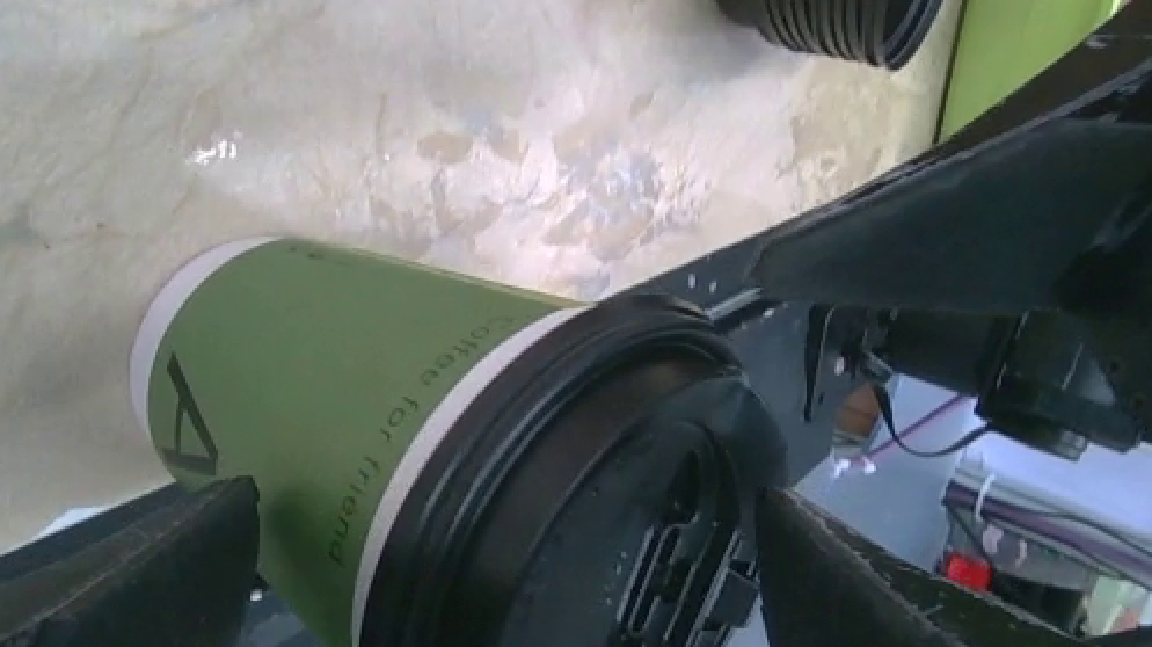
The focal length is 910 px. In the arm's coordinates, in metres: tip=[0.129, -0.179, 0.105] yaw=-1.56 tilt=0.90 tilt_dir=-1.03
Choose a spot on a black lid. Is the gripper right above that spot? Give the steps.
Black lid: pixel (562, 594)
Where the gripper would land: (502, 495)
Offset right in the image: about -0.008 m (measured in the arm's xy plane; from this camera angle, the point appears right of the landing spot)
Offset up in the image: about -0.005 m
Image right, in the arm's axes = (cos(yaw), sin(yaw)) = (cos(-1.56), sin(-1.56)) = (0.011, -1.000)
Image up, in the arm's axes = (-sin(yaw), cos(yaw)) = (1.000, 0.011)
Move = offset right * image right + offset up * image up = -0.008 * (0.011, -1.000) + (-0.005) * (1.000, 0.011) = (-0.005, 0.008) m
Goal = tip + move = (0.129, -0.179) + (-0.005, 0.008) = (0.124, -0.171) m
Distance to move = sqrt((-0.005)^2 + 0.008^2) = 0.009 m
Lined up (within 0.02 m)? 0.009 < 0.02, so yes
